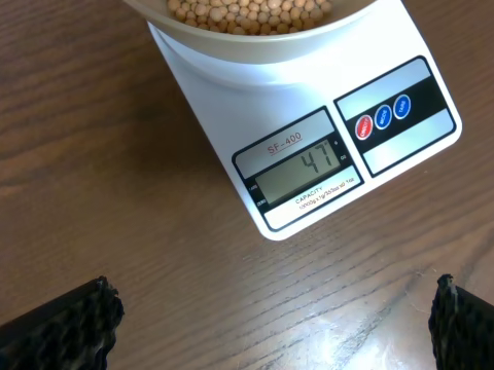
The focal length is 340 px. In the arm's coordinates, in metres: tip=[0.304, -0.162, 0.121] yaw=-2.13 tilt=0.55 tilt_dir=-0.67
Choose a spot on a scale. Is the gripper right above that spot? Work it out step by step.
Scale: pixel (205, 82)
Where the gripper would land: (264, 255)
Error right in the image ~ -0.039 m
Error up in the image ~ 0.109 m
Image right, in the arm's axes = (cos(yaw), sin(yaw)) = (cos(-2.13), sin(-2.13)) = (-0.531, -0.848)
Image up, in the arm's axes = (-sin(yaw), cos(yaw)) = (0.848, -0.531)
Move = error right * image right + error up * image up = -0.039 * (-0.531, -0.848) + 0.109 * (0.848, -0.531) = (0.113, -0.025) m
New position = tip + move = (0.304, -0.162) + (0.113, -0.025) = (0.417, -0.187) m
Distance to move = sqrt(0.113**2 + (-0.025)**2) = 0.116 m
Lined up (within 0.02 m)? 0.116 >= 0.02, so no
